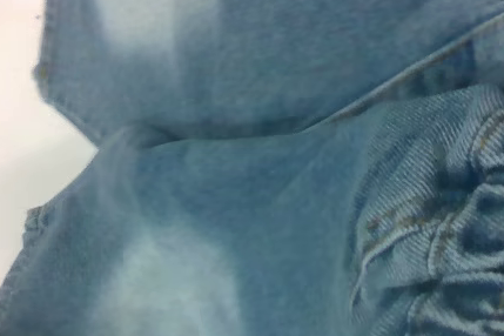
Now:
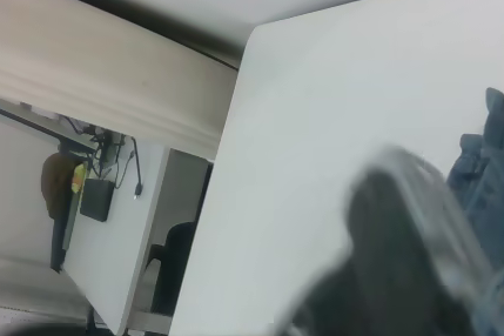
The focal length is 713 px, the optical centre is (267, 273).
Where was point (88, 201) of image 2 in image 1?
out of view
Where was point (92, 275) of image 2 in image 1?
out of view
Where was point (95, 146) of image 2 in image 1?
out of view
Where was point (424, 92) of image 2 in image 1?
out of view
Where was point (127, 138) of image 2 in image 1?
out of view
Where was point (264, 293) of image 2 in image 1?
[0, 172]
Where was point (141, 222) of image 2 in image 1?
out of view
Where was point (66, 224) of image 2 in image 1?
out of view
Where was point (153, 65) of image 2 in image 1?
out of view
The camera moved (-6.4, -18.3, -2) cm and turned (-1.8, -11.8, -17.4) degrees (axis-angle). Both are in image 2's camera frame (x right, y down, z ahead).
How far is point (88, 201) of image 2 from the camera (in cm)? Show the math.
Same point in image 1: out of view, so can't triangulate
Estimated depth ≈ 247.2 cm
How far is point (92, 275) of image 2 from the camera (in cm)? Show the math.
Same point in image 1: out of view, so can't triangulate
Estimated depth ≈ 231.9 cm
